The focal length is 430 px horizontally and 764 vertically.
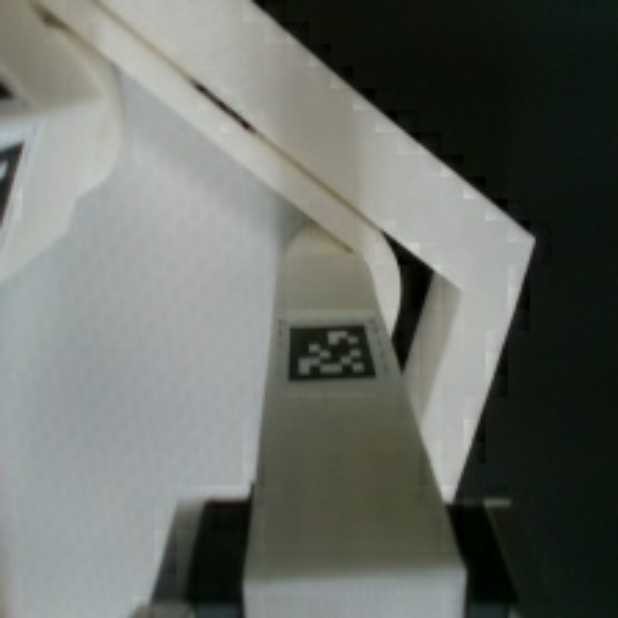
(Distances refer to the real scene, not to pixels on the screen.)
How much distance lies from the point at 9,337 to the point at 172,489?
3.05 inches

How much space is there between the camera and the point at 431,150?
0.18 meters

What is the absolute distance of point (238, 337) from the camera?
0.19 m

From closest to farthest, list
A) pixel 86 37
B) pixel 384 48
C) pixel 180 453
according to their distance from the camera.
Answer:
pixel 86 37
pixel 384 48
pixel 180 453

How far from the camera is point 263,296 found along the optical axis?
0.19 m

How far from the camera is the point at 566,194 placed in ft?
0.60

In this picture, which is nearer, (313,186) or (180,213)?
(313,186)

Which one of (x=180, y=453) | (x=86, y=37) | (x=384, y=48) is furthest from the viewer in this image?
(x=180, y=453)

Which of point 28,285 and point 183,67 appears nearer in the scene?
point 183,67

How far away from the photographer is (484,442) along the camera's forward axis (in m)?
0.20

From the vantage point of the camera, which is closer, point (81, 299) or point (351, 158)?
point (351, 158)

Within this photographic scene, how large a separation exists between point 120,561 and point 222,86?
0.14 metres

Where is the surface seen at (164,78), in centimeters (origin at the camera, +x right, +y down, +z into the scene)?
(-5.1, -4.3, 14.8)

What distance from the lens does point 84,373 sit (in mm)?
190

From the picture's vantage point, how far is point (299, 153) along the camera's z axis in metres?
0.15

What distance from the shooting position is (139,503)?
0.661ft

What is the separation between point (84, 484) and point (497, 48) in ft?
0.68

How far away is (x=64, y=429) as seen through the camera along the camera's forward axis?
194 millimetres

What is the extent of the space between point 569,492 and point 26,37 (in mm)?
240

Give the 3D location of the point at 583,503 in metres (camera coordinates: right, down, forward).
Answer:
(0.129, 0.054, 0.210)

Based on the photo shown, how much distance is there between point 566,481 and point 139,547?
0.20 meters

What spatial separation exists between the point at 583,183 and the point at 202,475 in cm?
18.0

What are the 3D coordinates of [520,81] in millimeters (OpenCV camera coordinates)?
(83, -50, 176)
